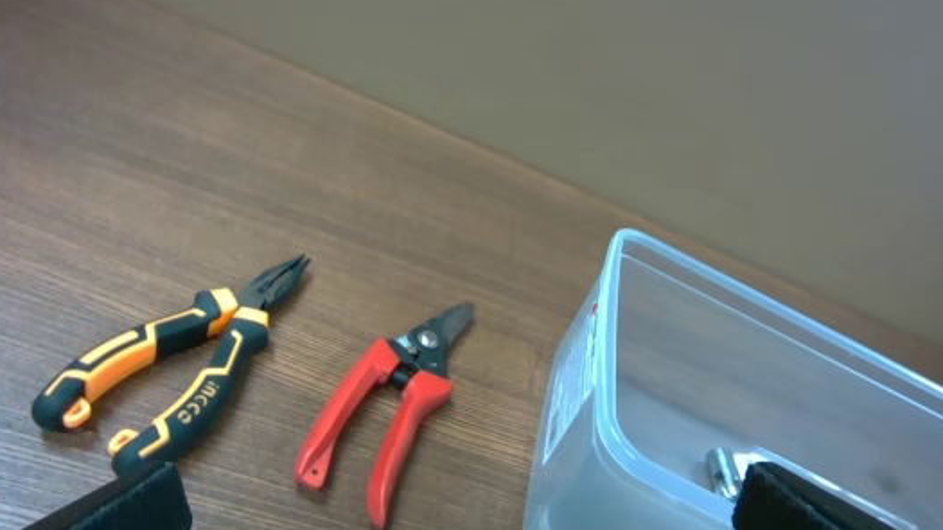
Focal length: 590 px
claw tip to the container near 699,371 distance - 31 centimeters
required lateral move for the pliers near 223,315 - left
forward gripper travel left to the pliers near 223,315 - 18 centimeters
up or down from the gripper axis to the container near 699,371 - down
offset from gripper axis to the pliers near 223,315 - left 12 centimeters, down 7 centimeters
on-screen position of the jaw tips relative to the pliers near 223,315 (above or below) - below
